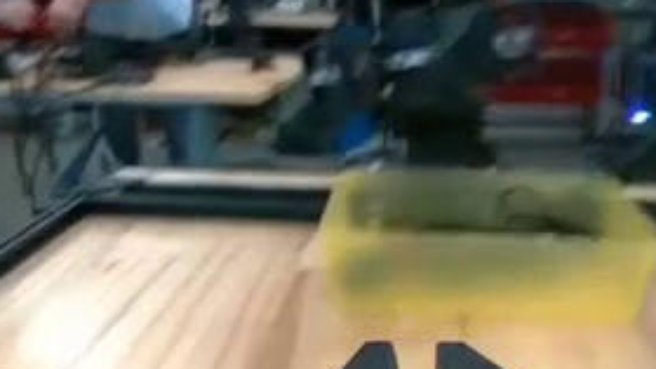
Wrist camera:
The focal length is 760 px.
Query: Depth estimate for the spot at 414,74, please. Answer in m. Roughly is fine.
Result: 0.59m
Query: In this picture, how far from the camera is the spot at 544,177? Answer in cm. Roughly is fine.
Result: 71cm
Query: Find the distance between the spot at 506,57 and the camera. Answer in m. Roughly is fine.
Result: 0.58m
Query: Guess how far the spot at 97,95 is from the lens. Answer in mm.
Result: 2134mm
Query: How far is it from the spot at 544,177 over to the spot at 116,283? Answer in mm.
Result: 398mm
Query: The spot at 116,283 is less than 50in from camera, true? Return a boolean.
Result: true
